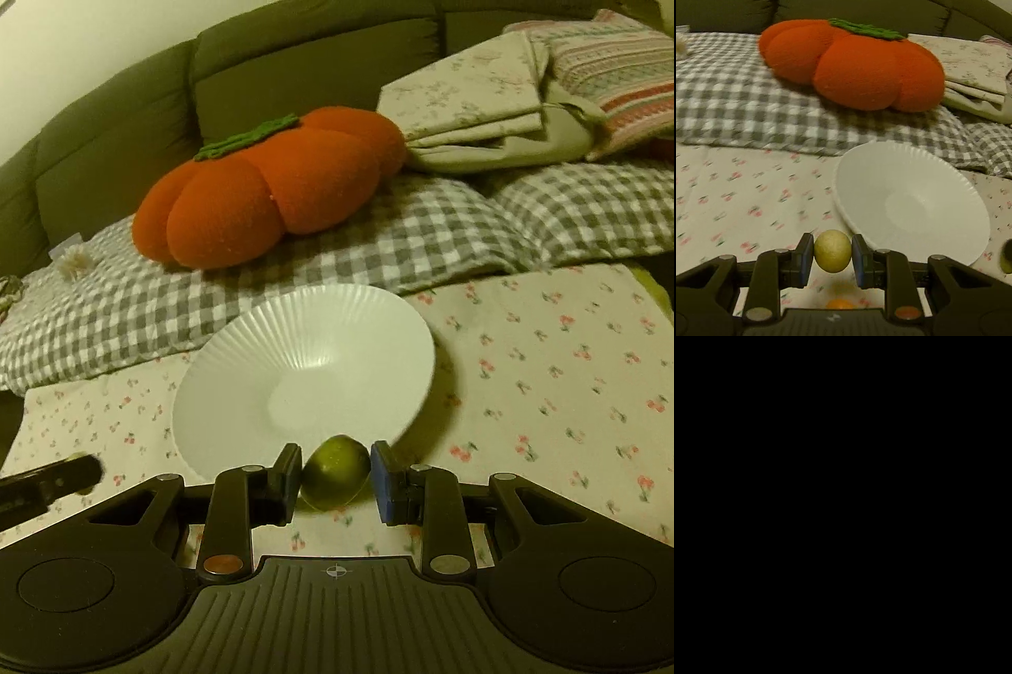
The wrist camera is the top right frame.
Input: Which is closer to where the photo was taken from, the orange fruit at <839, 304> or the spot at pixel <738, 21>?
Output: The orange fruit at <839, 304> is nearer.
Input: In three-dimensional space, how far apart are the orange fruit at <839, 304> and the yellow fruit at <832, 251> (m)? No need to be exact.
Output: approx 0.09m
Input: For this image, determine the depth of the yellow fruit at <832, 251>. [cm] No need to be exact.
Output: Around 14cm.
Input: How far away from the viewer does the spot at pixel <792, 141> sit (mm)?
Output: It's about 356mm away.
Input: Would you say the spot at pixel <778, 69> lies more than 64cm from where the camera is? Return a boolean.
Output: False
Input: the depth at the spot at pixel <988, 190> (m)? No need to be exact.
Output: Its depth is about 0.40m.
